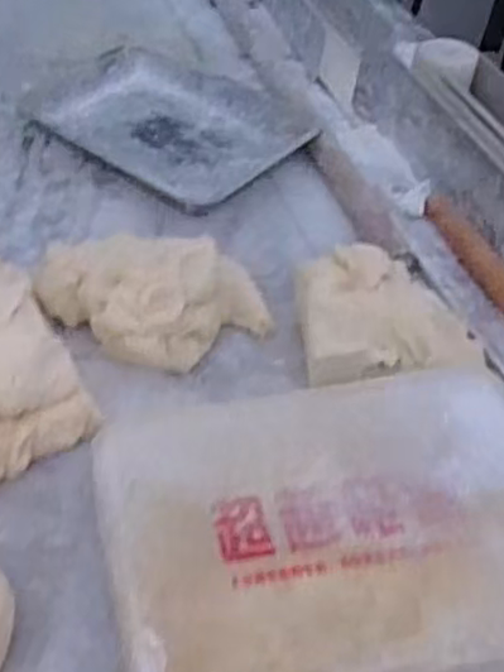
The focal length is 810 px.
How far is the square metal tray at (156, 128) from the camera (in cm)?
110.2
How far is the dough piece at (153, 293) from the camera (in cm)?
82.0
